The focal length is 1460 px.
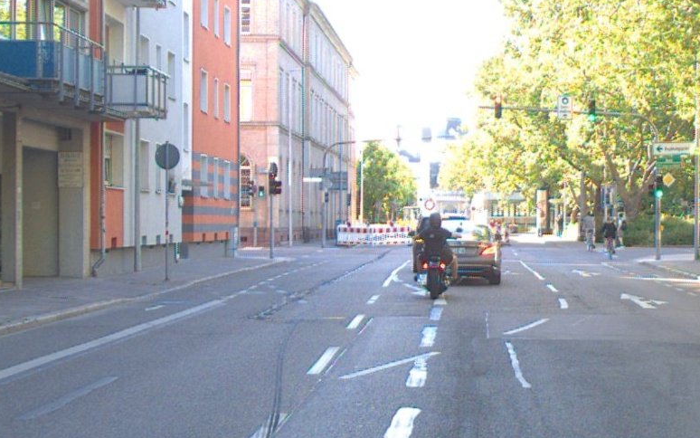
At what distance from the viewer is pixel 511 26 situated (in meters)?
47.3

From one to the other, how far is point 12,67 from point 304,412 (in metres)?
17.1

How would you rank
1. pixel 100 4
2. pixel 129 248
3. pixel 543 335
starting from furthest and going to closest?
pixel 129 248 > pixel 100 4 > pixel 543 335

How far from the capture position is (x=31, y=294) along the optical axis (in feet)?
93.7

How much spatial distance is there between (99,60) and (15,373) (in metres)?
21.0

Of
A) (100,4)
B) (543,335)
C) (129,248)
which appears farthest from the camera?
(129,248)

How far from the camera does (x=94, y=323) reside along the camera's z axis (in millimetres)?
22973

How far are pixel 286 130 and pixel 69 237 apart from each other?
43081 millimetres

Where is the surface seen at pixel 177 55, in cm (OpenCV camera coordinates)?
(-523, -475, 4543)

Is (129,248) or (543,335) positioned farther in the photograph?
(129,248)

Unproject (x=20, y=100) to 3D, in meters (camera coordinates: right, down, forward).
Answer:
(-6.38, -2.19, 29.18)

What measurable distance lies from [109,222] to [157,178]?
6043 millimetres

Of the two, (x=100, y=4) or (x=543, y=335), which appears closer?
(x=543, y=335)

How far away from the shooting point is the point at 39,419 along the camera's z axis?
1193cm

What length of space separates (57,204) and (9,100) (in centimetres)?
656

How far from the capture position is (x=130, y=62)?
128 feet

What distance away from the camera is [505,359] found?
52.3 feet

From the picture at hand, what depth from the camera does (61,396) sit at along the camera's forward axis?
43.4 ft

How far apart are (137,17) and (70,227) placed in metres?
6.98

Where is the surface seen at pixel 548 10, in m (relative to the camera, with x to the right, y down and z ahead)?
(5.80, -5.80, 42.37)

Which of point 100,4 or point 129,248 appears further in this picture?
point 129,248

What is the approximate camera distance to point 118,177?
127 feet

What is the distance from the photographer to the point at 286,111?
7822 cm
